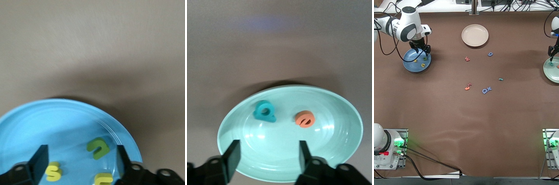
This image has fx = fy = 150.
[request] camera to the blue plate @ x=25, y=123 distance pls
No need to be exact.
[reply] Estimated at 18 cm.
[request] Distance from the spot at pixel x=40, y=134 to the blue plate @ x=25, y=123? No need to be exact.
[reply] About 2 cm, straight-line.
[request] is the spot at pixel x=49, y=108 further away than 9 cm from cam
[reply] Yes
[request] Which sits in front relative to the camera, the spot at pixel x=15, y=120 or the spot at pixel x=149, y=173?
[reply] the spot at pixel x=149, y=173
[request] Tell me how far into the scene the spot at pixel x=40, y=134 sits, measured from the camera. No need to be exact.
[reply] Looks like 18 cm.
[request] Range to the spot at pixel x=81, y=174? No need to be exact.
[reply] Depth: 20 cm.
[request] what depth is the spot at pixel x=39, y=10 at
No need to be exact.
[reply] 16 cm or so.
